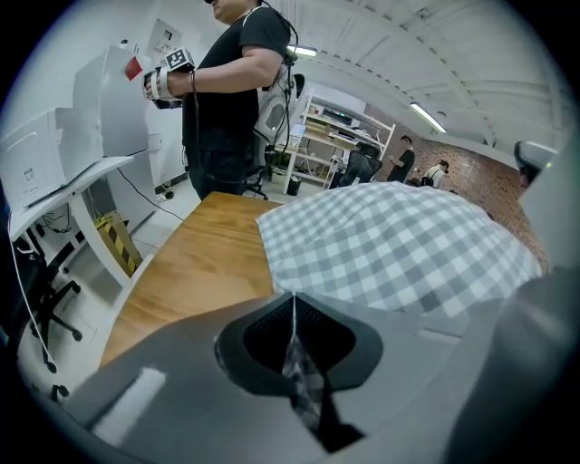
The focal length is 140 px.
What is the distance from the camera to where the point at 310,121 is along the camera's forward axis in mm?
2391

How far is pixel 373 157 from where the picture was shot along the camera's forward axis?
67.39 inches

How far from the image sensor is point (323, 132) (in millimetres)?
2507

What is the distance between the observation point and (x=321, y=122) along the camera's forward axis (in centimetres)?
244.6

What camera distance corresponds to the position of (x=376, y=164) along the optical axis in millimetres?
1736

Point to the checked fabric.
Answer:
[301,376]

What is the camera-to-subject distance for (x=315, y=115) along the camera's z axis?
2.326 meters

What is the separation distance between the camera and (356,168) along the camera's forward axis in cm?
186.1

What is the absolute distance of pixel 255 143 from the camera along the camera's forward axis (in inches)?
52.12
